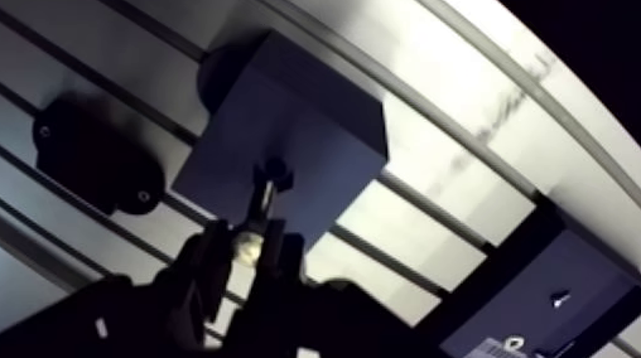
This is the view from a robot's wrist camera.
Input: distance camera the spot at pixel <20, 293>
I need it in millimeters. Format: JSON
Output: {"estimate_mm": 364}
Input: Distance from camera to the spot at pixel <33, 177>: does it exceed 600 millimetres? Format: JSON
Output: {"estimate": false}
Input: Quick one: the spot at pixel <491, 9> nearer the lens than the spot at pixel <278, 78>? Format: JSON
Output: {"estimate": false}
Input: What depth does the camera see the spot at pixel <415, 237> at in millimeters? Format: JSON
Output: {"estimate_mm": 314}
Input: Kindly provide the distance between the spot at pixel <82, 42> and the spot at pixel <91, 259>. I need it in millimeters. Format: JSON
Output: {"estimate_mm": 174}
